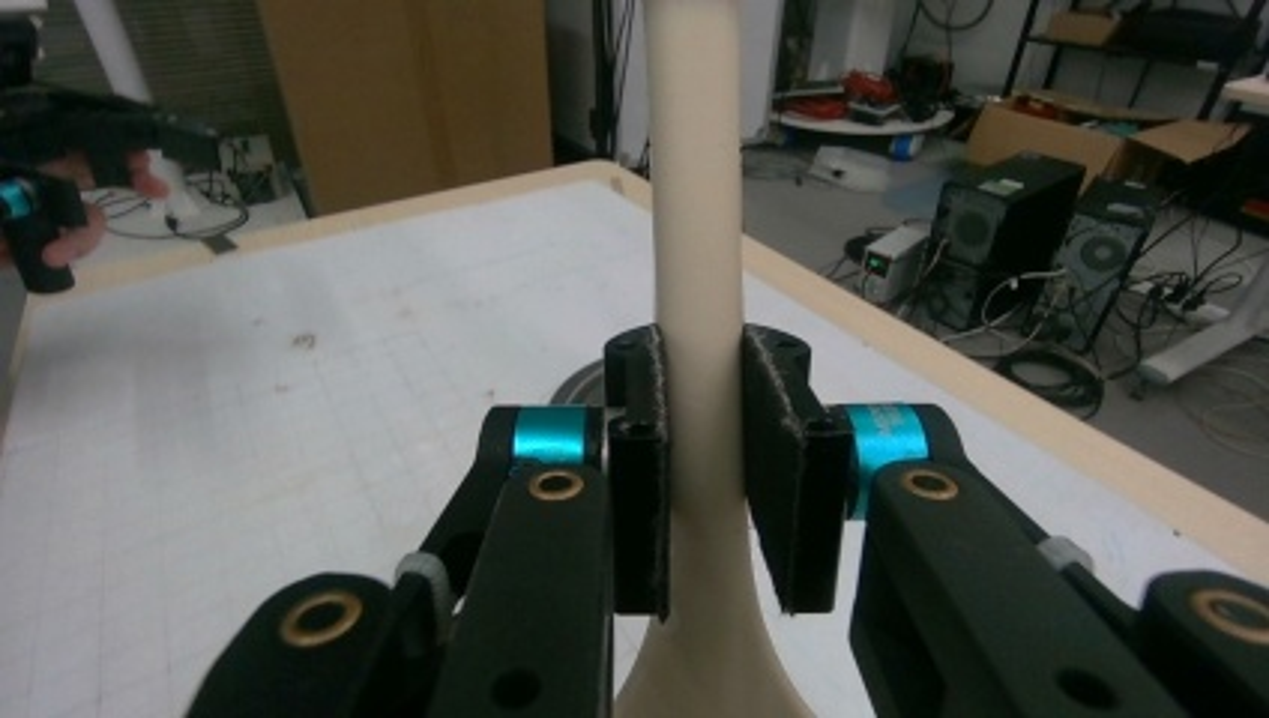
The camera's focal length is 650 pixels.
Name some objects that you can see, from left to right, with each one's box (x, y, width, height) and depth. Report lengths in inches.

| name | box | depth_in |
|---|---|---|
| brown cardboard panel | [257, 0, 294, 212] | 71.7 |
| round metal object | [278, 589, 84, 60] | 2.3 |
| round metal object | [530, 470, 54, 33] | 3.2 |
| round metal object | [551, 359, 54, 48] | 16.4 |
| white power supply box | [859, 227, 69, 78] | 65.3 |
| round metal object | [901, 470, 57, 30] | 3.0 |
| black computer tower | [928, 153, 155, 176] | 58.6 |
| open cardboard box | [967, 90, 281, 95] | 80.8 |
| brown cardboard panel | [967, 105, 155, 80] | 92.9 |
| black metal shelf | [1003, 0, 263, 120] | 87.0 |
| brown cardboard panel | [1021, 90, 155, 36] | 94.8 |
| black computer tower | [1033, 180, 128, 173] | 55.6 |
| brown cardboard panel | [1101, 141, 69, 44] | 81.5 |
| brown cardboard panel | [1131, 120, 117, 45] | 80.1 |

